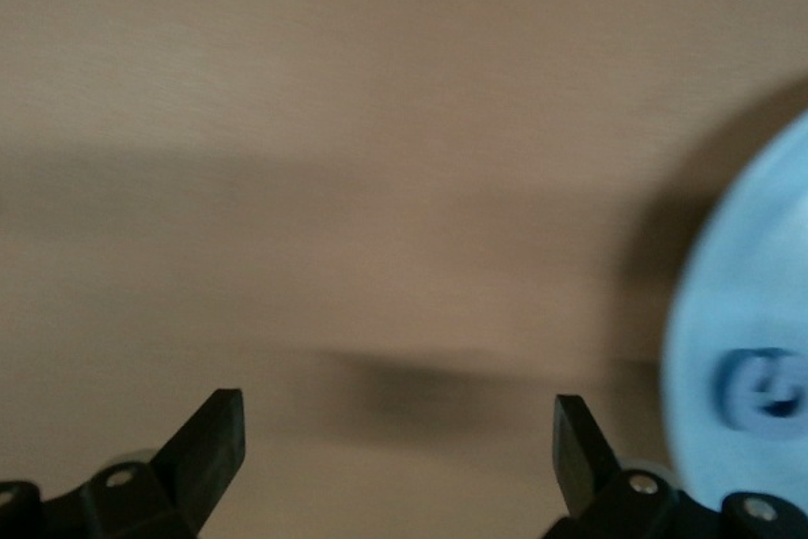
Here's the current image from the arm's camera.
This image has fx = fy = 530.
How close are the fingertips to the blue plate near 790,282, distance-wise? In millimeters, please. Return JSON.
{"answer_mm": 138}
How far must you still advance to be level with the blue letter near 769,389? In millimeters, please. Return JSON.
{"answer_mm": 10}
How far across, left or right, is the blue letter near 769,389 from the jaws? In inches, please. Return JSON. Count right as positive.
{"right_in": 5}
